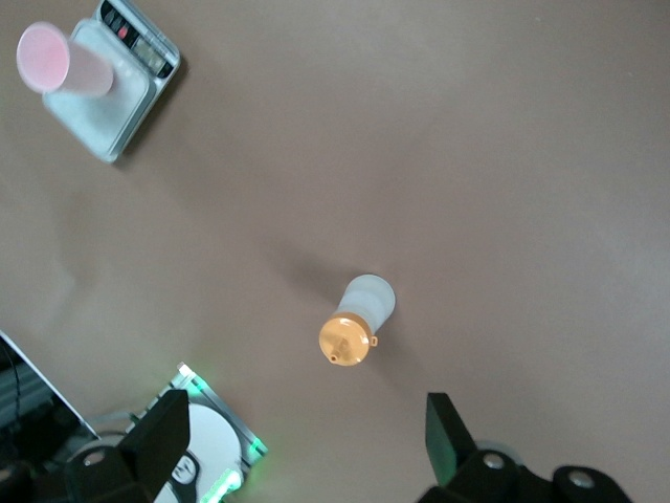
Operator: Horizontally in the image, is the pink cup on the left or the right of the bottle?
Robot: left
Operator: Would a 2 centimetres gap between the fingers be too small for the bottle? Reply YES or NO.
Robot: YES
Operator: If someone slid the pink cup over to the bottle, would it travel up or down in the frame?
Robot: down
